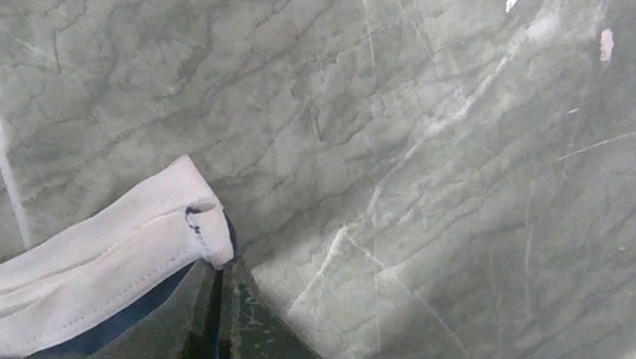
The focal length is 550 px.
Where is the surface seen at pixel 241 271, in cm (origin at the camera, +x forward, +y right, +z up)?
(12.5, -1.8, -2.1)

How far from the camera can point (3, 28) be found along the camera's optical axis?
0.371 feet

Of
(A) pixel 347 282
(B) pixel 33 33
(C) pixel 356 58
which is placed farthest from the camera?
(A) pixel 347 282

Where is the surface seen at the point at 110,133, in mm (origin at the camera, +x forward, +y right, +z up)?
(128, -50, 11)

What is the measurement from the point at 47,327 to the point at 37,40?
0.247ft

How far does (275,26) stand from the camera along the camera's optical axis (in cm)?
12.9

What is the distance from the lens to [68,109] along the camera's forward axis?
0.123 m

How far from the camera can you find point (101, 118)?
12.6 centimetres

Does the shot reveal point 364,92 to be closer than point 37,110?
No

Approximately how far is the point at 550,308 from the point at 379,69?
10.3cm

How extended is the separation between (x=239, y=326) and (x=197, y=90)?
0.062 metres

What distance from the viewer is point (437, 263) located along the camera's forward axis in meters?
0.169

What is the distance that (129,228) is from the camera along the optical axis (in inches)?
5.40

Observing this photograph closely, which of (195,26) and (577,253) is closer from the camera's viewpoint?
(195,26)

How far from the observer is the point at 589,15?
15.0 centimetres

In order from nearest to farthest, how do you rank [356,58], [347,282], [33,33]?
[33,33], [356,58], [347,282]

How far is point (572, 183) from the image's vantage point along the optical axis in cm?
16.9

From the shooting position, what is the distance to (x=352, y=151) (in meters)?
0.147

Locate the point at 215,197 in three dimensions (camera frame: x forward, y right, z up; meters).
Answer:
(0.141, -0.027, -0.005)

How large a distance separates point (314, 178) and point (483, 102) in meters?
0.048

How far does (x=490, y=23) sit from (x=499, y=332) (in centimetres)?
9.9

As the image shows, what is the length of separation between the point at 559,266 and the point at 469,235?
0.116 feet

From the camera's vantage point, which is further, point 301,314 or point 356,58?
point 301,314
